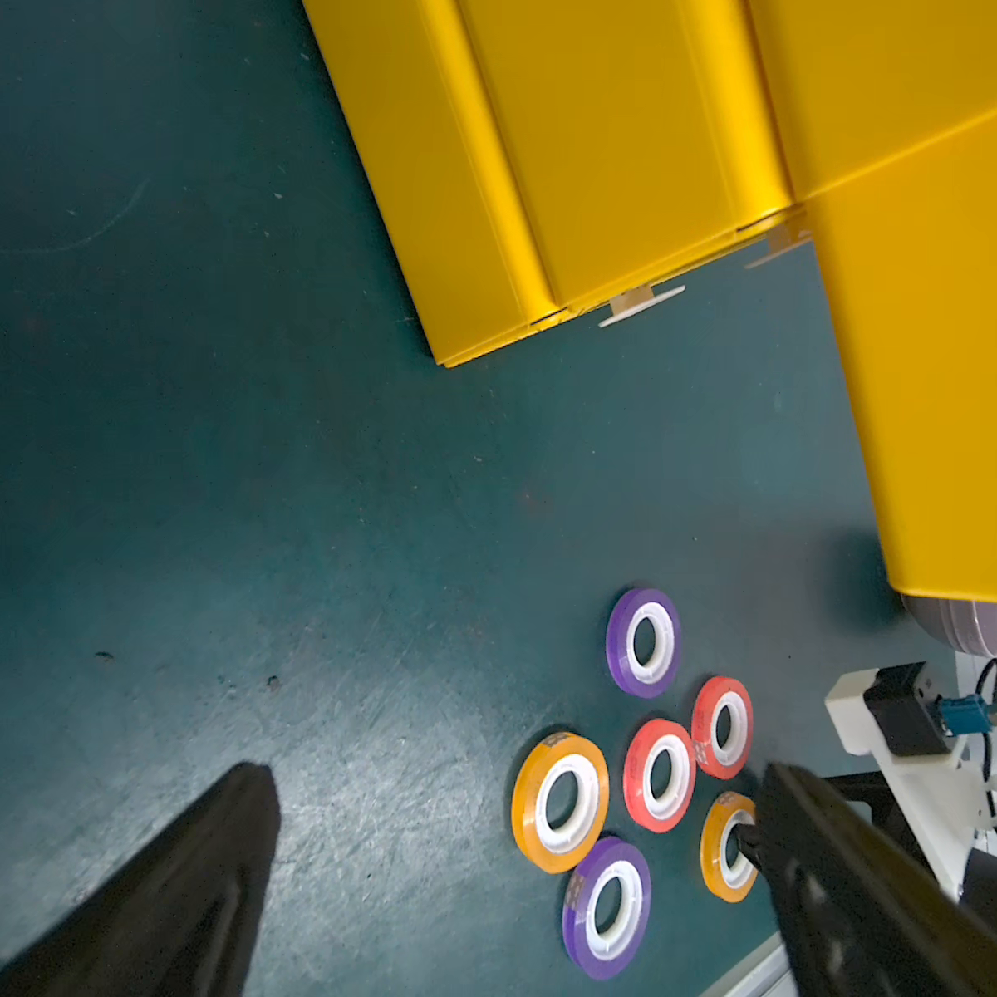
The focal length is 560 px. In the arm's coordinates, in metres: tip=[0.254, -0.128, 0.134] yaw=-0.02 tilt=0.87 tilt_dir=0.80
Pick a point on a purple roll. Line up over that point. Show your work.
Purple roll: pixel (597, 950)
Going straight down, the gripper lands at: (300, 678)
Gap right in the picture ≈ 0.141 m
Gap up in the picture ≈ -0.133 m
Picture right, in the arm's axes = (cos(yaw), sin(yaw)) = (cos(-0.02), sin(-0.02)) = (1.000, -0.020)
Picture up, in the arm's axes = (-sin(yaw), cos(yaw)) = (0.020, 1.000)
Move = gap right × picture right + gap up × picture up = 0.141 × (1.000, -0.020) + (-0.133) × (0.020, 1.000) = (0.138, -0.136) m
Goal = tip + move = (0.254, -0.128) + (0.138, -0.136) = (0.392, -0.264) m
Length of the move = √(0.138² + (-0.136)²) = 0.194 m
Lined up already (within 0.02 m)? 0.194 ≥ 0.02, so no
